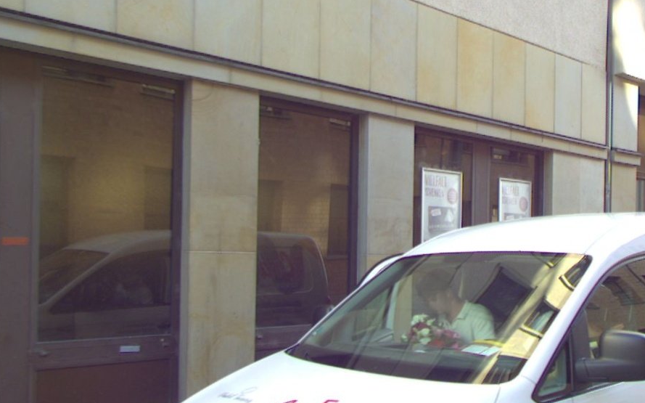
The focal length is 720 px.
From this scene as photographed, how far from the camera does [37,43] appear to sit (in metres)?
5.00

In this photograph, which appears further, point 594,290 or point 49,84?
point 49,84

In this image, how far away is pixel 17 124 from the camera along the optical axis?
4995mm

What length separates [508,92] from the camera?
317 inches

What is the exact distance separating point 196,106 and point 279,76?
0.82m

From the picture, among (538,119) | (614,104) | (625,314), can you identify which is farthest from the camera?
(614,104)

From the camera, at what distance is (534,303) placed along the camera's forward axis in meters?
3.57

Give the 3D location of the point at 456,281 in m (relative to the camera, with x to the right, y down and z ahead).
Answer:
(0.79, 0.44, 4.10)

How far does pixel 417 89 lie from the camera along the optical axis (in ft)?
23.5

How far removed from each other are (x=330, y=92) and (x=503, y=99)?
2.52m

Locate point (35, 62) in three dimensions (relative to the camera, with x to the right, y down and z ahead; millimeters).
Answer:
(-1900, -885, 5063)

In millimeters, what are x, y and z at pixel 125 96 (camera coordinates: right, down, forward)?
(-1432, -731, 5517)

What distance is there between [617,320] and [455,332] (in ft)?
2.91

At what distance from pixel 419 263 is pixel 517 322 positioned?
31.6 inches

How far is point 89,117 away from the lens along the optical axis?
17.3 ft

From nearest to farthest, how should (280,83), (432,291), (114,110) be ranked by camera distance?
(432,291)
(114,110)
(280,83)

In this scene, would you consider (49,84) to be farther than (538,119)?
No

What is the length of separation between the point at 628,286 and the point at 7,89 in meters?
4.03

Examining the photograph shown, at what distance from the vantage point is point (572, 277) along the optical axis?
123 inches

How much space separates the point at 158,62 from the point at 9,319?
79.6 inches

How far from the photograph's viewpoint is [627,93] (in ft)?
31.9

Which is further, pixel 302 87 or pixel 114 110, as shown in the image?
pixel 302 87

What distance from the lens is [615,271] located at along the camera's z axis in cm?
315
